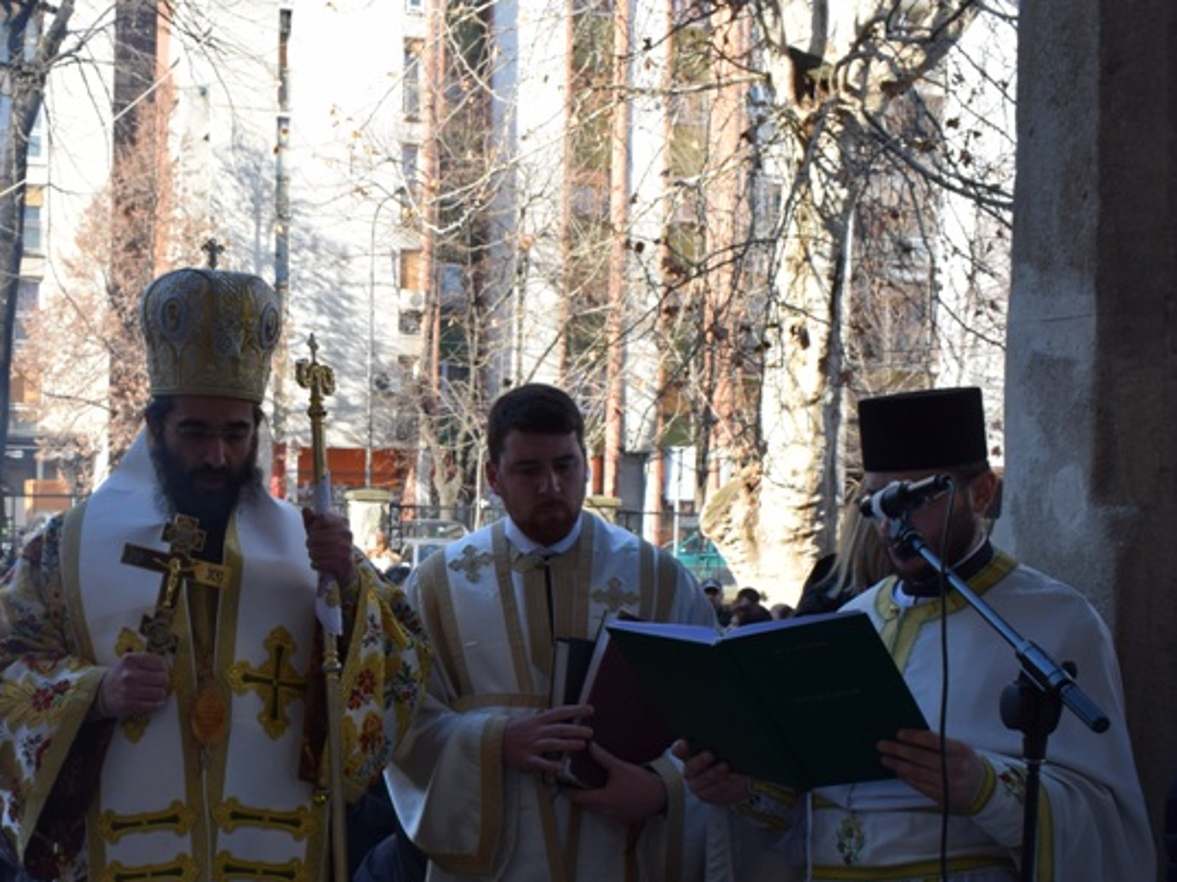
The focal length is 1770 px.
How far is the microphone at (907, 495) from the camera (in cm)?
317.8
